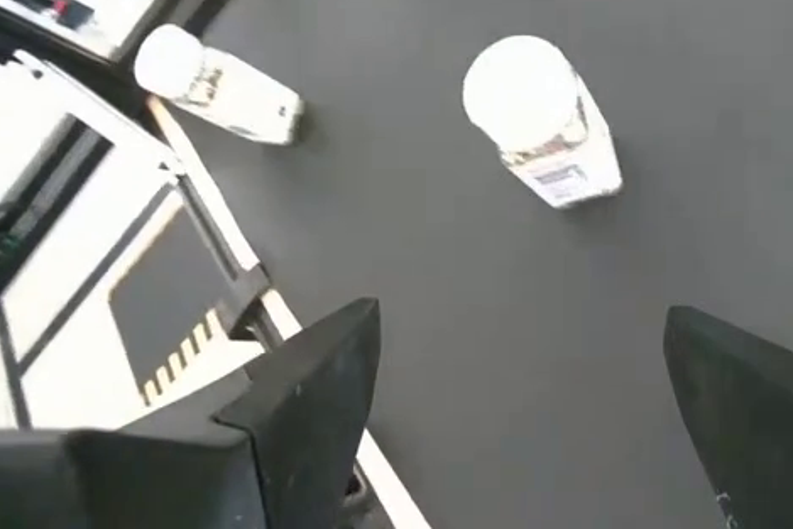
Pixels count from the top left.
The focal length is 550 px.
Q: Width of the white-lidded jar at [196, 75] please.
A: 4.7 centimeters
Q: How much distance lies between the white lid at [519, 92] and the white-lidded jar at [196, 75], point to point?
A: 24.3 centimeters
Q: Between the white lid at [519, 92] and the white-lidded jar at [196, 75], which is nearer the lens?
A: the white lid
